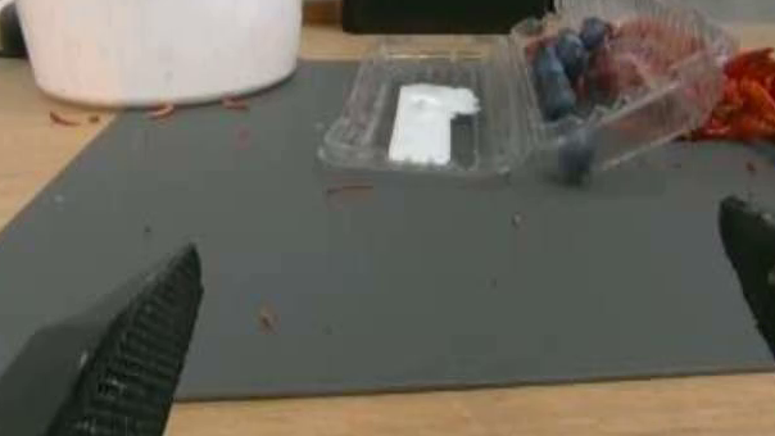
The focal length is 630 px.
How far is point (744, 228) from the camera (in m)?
0.111
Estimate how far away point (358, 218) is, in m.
0.276
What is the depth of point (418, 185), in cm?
30.8
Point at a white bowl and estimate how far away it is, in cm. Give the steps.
Pixel: (145, 9)
Endpoints: (18, 7), (302, 10)
Size in the image = √((302 − 18)² + (10 − 7)²) = 284 px
Physical size ≈ 18.5 cm
Depth = focal length × physical size / size in the image = 630 × 18.5 / 284 = 41.0 cm
